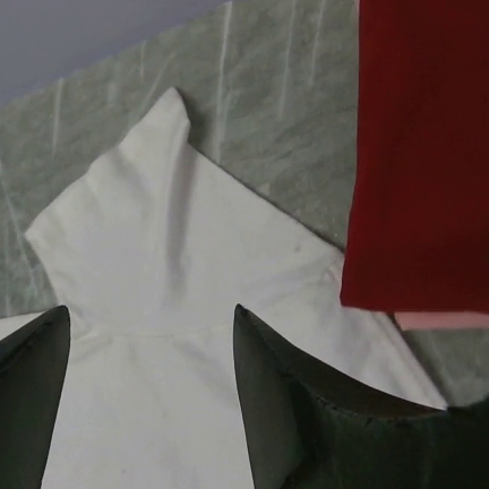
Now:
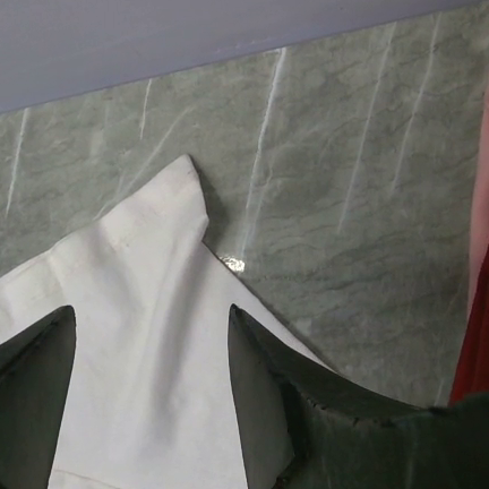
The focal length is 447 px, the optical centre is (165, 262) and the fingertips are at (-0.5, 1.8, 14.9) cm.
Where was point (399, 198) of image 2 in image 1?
[316, 86]
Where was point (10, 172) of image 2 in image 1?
[54, 125]
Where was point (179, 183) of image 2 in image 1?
[169, 106]
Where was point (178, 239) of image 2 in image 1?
[172, 143]
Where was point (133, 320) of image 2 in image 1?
[148, 209]
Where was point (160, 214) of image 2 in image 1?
[158, 130]
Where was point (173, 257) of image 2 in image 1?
[171, 157]
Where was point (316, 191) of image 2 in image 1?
[262, 94]
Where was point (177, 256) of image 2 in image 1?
[173, 155]
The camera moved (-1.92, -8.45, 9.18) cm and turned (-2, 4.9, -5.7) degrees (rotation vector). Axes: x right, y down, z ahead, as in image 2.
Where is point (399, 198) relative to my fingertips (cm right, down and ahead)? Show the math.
Match in image 1: (316, 86)
Lens distortion: small
Without the rotation = (316, 86) rotated by (2, -4.9, 5.7) degrees = (293, 87)
Parallax in y = 87 - 198 = -111 px
Pixels from centre = 87 - 262 = -175 px
Depth = (focal length * move down - pixels from centre * move ahead) / parallax = (447 * (-8.45) - (-175) * 9.18) / (-111) = (-3777.15 - (-1606.5)) / (-111) = -2170.65 / (-111) = 19.6 cm
Right of the camera = (x - centre x) * depth / focal length = (399 - 165) * 19.6 / 447 = 10.3 cm
Down from the camera = (y - centre y) * depth / focal length = (198 - 262) * 19.6 / 447 = -2.8 cm
From the fingertips = (right, down, depth) - fingertips = (10.3, -2.8, 19.6) - (-0.5, 1.8, 14.9) = (10.8, -4.6, 4.7) cm
If I closed now, would that point be between the fingertips? no
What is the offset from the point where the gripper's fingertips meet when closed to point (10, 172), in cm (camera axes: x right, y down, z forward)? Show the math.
Match in image 1: (54, 125)
Lens distortion: small
Without the rotation = (54, 125) rotated by (2, -4.9, 5.7) degrees = (27, 91)
Parallax in y = 91 - 172 = -81 px
Pixels from centre = 91 - 262 = -171 px
Depth = (focal length * move down - pixels from centre * move ahead) / parallax = (447 * (-8.45) - (-171) * 9.18) / (-81) = (-3777.15 - (-1569.78)) / (-81) = -2207.37 / (-81) = 27.3 cm
Right of the camera = (x - centre x) * depth / focal length = (10 - 165) * 27.3 / 447 = -9.5 cm
Down from the camera = (y - centre y) * depth / focal length = (172 - 262) * 27.3 / 447 = -5.5 cm
From the fingertips = (right, down, depth) - fingertips = (-9.5, -5.5, 27.3) - (-0.5, 1.8, 14.9) = (-9.0, -7.3, 12.4) cm
If I closed now, would that point be between the fingertips? no
